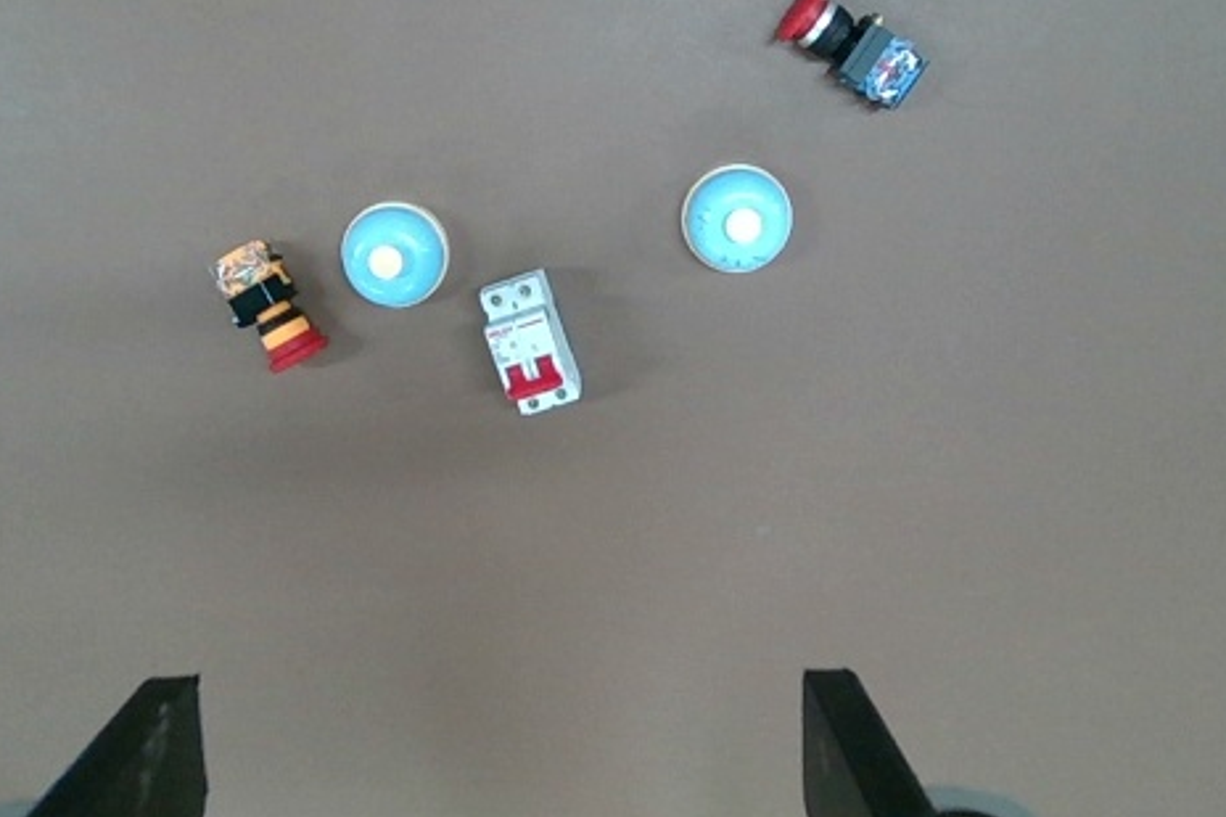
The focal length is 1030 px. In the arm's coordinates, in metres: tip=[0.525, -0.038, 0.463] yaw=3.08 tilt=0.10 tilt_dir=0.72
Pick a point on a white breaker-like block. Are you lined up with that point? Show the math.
White breaker-like block: pixel (524, 329)
Where the gripper would land: (600, 271)
Gap right in the image ≈ -0.041 m
Gap up in the image ≈ -0.024 m
Image right, in the arm's axes = (cos(yaw), sin(yaw)) = (cos(3.08), sin(3.08)) = (-0.998, 0.062)
Image up, in the arm's axes = (-sin(yaw), cos(yaw)) = (-0.062, -0.998)
Move = gap right × image right + gap up × image up = -0.041 × (-0.998, 0.062) + (-0.024) × (-0.062, -0.998) = (0.042, 0.021) m
Goal = tip + move = (0.525, -0.038) + (0.042, 0.021) = (0.567, -0.017) m
Length of the move = √(0.042² + 0.021²) = 0.047 m
Lined up (within 0.02 m)? 0.047 ≥ 0.02, so no
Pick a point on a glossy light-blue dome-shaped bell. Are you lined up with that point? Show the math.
Glossy light-blue dome-shaped bell: pixel (395, 249)
Where the gripper would land: (600, 271)
Gap right in the image ≈ -0.116 m
Gap up in the image ≈ 0.019 m
Image right, in the arm's axes = (cos(yaw), sin(yaw)) = (cos(3.08), sin(3.08)) = (-0.998, 0.062)
Image up, in the arm's axes = (-sin(yaw), cos(yaw)) = (-0.062, -0.998)
Move = gap right × image right + gap up × image up = -0.116 × (-0.998, 0.062) + 0.019 × (-0.062, -0.998) = (0.115, -0.026) m
Goal = tip + move = (0.525, -0.038) + (0.115, -0.026) = (0.640, -0.064) m
Length of the move = √(0.115² + (-0.026)²) = 0.118 m
Lined up (within 0.02 m)? 0.118 ≥ 0.02, so no
